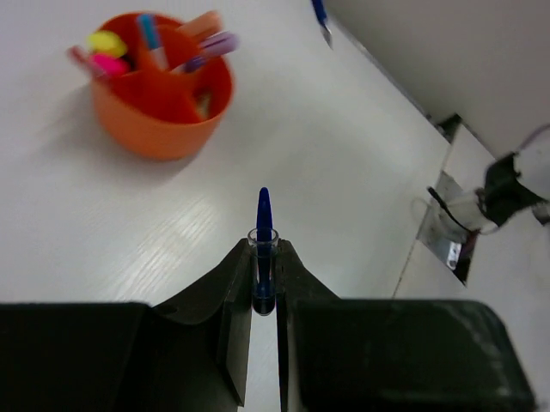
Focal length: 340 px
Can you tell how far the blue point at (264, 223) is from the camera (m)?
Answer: 0.131 m
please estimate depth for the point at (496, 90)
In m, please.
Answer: 0.741 m
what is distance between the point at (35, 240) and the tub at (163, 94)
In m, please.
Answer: 0.191 m
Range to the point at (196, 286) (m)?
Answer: 0.092 m
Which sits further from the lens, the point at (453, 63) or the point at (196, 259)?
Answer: the point at (453, 63)
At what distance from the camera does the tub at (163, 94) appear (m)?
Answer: 0.351 m
